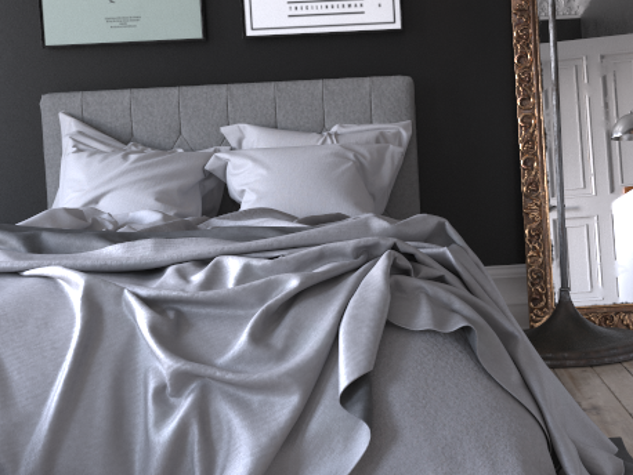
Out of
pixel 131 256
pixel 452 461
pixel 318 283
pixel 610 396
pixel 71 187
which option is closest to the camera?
pixel 452 461

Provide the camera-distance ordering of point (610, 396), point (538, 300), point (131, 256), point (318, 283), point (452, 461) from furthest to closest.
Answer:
point (538, 300) > point (610, 396) > point (131, 256) > point (318, 283) > point (452, 461)

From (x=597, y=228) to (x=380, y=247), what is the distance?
2.57m

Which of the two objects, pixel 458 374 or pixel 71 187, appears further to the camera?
pixel 71 187

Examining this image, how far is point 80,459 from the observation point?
335cm

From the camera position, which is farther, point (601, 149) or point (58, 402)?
point (601, 149)

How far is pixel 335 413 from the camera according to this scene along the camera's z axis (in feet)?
10.8

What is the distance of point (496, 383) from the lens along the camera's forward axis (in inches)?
132

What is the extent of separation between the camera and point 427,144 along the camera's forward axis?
6.08 metres

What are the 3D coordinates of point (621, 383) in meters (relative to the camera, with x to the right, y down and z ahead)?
(1.20, 0.58, 4.75)

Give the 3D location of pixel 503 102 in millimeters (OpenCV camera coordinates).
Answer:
(932, -672, 6040)

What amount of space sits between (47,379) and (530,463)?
132 cm

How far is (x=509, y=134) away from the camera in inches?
238

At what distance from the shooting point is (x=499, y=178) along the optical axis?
6076mm

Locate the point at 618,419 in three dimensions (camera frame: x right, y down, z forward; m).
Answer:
(1.05, 0.64, 4.20)

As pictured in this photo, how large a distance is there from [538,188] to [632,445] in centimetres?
224

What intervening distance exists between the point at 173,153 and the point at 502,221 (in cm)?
167

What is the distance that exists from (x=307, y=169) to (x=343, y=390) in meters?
2.27

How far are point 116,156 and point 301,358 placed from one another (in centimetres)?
251

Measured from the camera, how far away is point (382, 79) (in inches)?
233

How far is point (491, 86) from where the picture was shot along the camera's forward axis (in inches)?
238

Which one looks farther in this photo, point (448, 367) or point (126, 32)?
point (126, 32)

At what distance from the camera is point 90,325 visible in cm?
348
